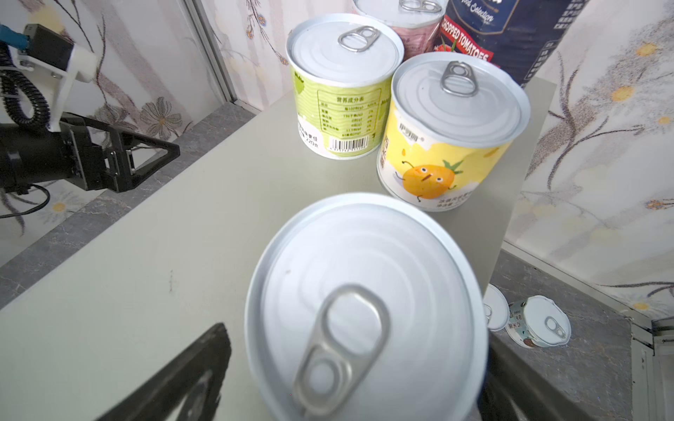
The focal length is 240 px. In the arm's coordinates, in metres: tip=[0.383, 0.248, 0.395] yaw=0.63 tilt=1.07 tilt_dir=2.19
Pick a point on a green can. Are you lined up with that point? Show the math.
Green can: at (345, 50)
Spot straight below the gripper: (343, 337)
Gap right in the image ≈ 0.000 m
Gap up in the image ≈ 0.150 m
Image right, in the arm's axes = (cos(yaw), sin(yaw)) = (cos(0.63), sin(0.63)) = (0.808, 0.589)
Image up, in the arm's axes = (-sin(yaw), cos(yaw)) = (-0.589, 0.808)
Move = gap right · image right + gap up · image up = 0.000 · (0.808, 0.589) + 0.150 · (-0.589, 0.808) = (-0.088, 0.121) m
Goal = tip + move = (0.383, 0.248) + (-0.088, 0.121) = (0.295, 0.369) m
Distance to move = √((-0.088)² + 0.121²) = 0.150 m
Lined up (within 0.02 m)? 0.150 ≥ 0.02, so no
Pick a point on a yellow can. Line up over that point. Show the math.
Yellow can: at (460, 113)
Spot straight below the gripper: (343, 337)
Gap right in the image ≈ 0.062 m
Gap up in the image ≈ 0.096 m
Image right, in the arm's axes = (cos(yaw), sin(yaw)) = (cos(0.63), sin(0.63)) = (0.808, 0.589)
Image up, in the arm's axes = (-sin(yaw), cos(yaw)) = (-0.589, 0.808)
Move = gap right · image right + gap up · image up = 0.062 · (0.808, 0.589) + 0.096 · (-0.589, 0.808) = (-0.006, 0.114) m
Goal = tip + move = (0.383, 0.248) + (-0.006, 0.114) = (0.377, 0.362) m
Distance to move = √((-0.006)² + 0.114²) = 0.114 m
Lined up already (within 0.02 m)? 0.114 ≥ 0.02, so no
